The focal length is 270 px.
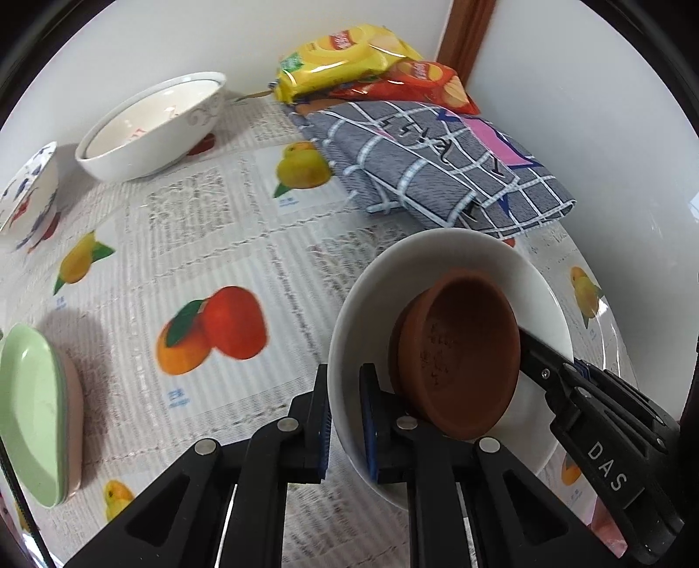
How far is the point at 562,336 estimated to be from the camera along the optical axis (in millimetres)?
103

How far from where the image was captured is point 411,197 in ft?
0.549

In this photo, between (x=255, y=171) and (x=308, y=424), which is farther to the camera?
(x=255, y=171)

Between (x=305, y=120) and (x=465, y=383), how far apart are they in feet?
1.008

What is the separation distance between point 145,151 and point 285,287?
19.2 centimetres

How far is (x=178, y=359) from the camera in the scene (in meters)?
0.150

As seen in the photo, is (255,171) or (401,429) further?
(255,171)

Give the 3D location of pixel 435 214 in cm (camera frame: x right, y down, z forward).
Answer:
(5.8, -5.8, 15.9)

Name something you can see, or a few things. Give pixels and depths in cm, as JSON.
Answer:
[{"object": "worktop", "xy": [209, 227], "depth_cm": 19.2}, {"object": "white bowl", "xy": [454, 258], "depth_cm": 11.8}]

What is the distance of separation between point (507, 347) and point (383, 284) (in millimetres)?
70

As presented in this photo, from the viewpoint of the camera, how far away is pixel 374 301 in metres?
0.103

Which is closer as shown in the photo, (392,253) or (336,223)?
(392,253)

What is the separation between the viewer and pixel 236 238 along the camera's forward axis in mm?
190

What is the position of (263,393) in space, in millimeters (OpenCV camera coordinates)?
(-50, 54, 151)

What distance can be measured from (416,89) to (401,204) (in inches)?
8.81

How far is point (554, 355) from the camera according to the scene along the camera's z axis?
0.318ft

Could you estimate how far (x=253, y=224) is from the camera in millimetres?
197

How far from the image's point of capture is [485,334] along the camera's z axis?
4.60 inches
